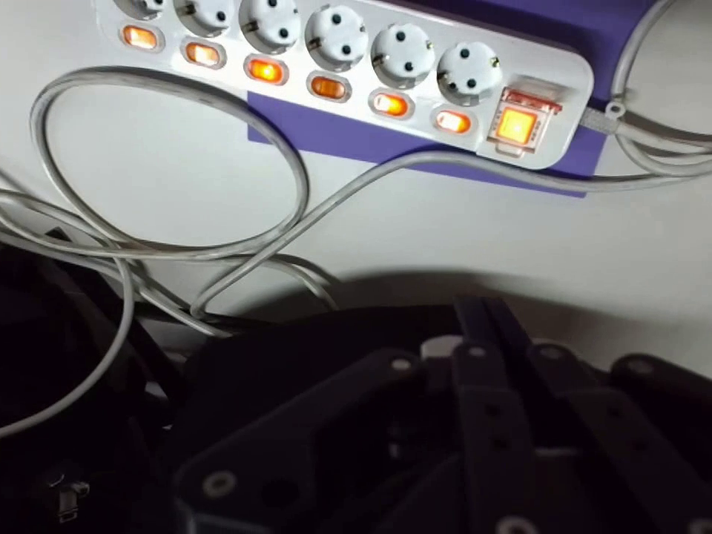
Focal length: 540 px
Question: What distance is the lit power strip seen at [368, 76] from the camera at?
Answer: 34.4 cm

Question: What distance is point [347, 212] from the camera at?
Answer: 43.7 cm

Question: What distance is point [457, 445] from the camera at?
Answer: 9.0 cm

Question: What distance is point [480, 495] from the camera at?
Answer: 7.4 cm

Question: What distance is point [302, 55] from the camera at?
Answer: 34.6 cm

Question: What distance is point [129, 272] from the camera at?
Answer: 49.3 cm

